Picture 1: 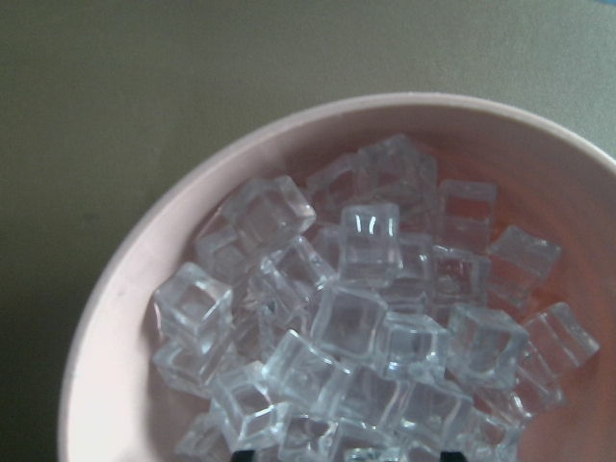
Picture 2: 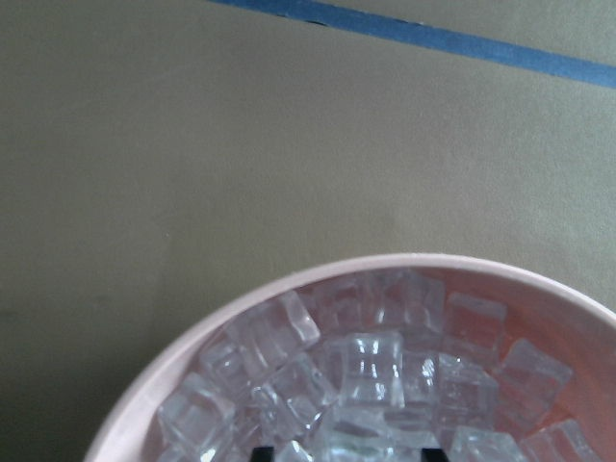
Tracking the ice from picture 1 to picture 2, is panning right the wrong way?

No

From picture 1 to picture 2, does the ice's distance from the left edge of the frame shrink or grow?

Grow

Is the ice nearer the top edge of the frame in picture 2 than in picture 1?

No

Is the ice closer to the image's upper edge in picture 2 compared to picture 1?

No

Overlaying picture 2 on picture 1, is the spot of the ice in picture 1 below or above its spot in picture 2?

Above

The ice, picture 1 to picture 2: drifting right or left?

Right

